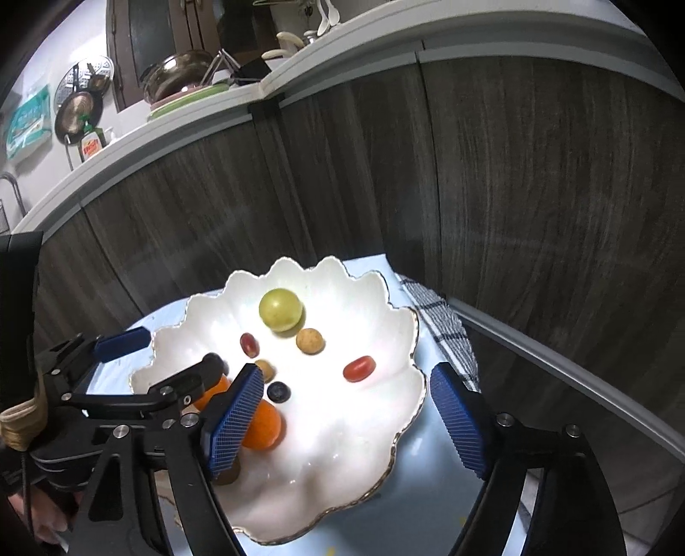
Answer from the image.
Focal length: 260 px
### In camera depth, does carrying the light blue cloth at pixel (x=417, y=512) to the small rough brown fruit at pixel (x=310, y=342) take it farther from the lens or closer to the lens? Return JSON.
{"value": "farther"}

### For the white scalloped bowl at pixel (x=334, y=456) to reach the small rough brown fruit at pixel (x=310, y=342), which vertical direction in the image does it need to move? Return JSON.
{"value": "up"}

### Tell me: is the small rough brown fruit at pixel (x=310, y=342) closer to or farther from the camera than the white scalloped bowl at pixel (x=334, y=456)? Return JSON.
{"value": "farther"}

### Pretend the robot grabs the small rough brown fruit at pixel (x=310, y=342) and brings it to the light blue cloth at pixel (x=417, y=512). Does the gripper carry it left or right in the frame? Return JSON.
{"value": "right"}

